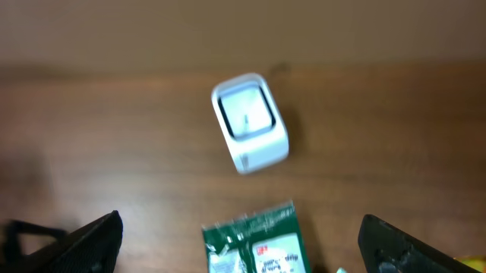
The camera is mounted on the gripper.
What would it take, sideways and vertically, for the arm to point at the packet at [254, 243]?
a. 1.6 cm right, 19.2 cm up b. 1.6 cm right, 19.2 cm down
=> b
What is the projected distance from the fingertips to the packet at [254, 243] along the approach direction?
a. 11.0 cm b. 24.3 cm c. 16.3 cm d. 7.4 cm
=> c
